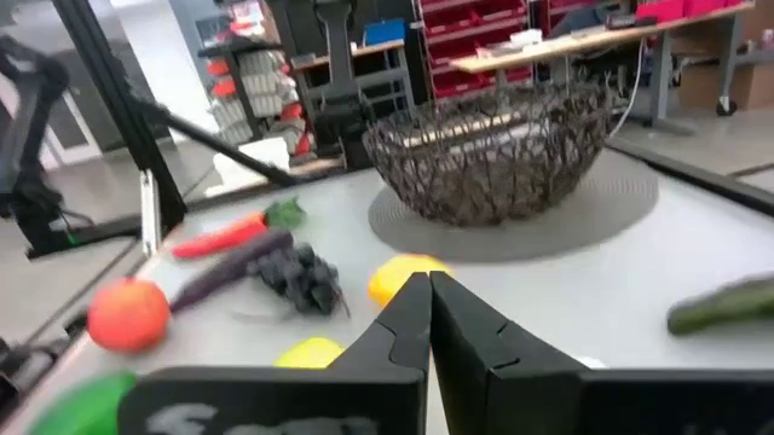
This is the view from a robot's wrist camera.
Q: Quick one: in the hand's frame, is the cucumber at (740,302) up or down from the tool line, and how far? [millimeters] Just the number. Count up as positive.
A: -86
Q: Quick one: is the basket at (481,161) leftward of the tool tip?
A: nope
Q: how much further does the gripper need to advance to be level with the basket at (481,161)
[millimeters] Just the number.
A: 281
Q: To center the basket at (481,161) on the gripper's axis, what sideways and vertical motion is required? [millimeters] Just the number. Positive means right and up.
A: [80, -26]
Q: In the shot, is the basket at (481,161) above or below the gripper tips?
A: above
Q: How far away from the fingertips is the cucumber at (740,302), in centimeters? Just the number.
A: 26.8
